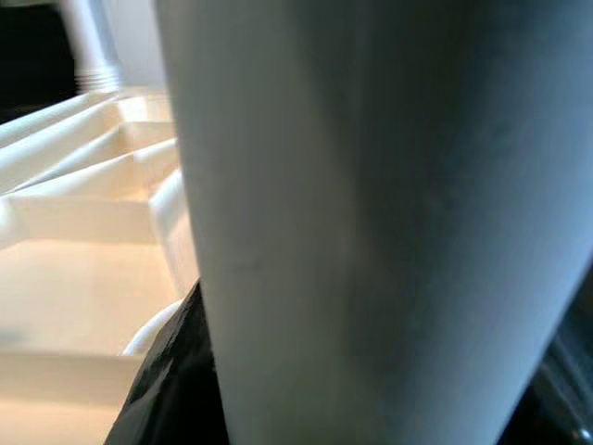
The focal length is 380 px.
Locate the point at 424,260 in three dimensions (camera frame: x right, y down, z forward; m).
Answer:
(0.018, 0.006, 0.052)

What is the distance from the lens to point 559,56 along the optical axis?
0.043m

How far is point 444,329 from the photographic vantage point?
0.183 feet

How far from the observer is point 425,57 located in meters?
0.043

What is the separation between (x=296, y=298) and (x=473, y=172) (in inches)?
1.23

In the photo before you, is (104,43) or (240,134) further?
(104,43)

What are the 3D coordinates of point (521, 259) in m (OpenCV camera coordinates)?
(0.032, 0.006, 0.053)

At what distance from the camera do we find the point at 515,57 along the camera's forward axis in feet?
0.140

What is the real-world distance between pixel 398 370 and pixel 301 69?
4.7cm

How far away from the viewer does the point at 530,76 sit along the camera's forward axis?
4.4 cm

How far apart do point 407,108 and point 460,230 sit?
0.059 ft

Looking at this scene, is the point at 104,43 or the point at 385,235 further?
the point at 104,43

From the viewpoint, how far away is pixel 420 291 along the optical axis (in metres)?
0.054

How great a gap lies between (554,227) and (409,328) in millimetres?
25

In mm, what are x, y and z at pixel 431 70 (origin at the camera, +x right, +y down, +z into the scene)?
(16, -17, 43)

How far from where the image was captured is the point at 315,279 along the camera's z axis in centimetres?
5.6

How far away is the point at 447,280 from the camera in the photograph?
0.053 m

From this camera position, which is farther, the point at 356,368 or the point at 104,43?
the point at 104,43

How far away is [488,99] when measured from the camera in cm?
4.4

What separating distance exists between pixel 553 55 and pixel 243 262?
49 mm

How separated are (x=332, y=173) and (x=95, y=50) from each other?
2.095ft
